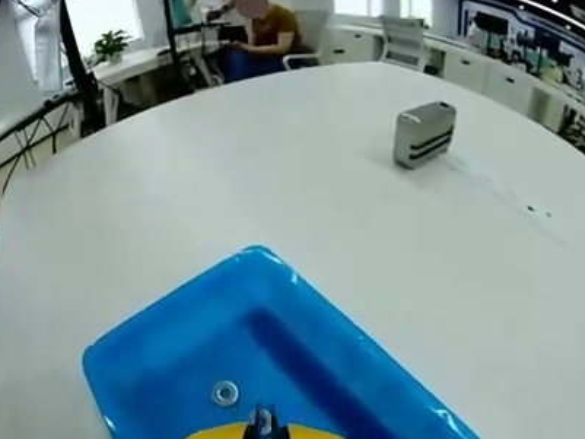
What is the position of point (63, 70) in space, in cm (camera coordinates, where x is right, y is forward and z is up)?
(-44.9, 45.3, 33.8)

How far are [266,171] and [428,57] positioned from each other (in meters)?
2.607

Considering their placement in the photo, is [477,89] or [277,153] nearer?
[277,153]

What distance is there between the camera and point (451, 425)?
0.311ft

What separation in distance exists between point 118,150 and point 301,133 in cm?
29.0

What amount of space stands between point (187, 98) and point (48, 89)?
35.6 cm

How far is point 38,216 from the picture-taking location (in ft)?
1.041

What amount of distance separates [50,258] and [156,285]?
0.495 ft

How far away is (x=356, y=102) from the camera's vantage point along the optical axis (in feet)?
1.803

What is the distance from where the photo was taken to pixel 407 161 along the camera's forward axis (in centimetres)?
34.1

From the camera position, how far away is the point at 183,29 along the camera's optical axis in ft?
4.522

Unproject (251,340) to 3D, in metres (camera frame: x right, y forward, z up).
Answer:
(-0.025, 0.181, -0.075)

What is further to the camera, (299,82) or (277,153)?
(299,82)

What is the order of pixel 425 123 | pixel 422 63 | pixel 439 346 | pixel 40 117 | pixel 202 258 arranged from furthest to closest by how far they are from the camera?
pixel 422 63 → pixel 40 117 → pixel 425 123 → pixel 202 258 → pixel 439 346

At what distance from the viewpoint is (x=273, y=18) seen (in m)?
1.642

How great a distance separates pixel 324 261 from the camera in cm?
23.8

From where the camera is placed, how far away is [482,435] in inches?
4.99

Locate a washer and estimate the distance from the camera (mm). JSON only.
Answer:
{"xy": [226, 394], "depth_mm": 152}
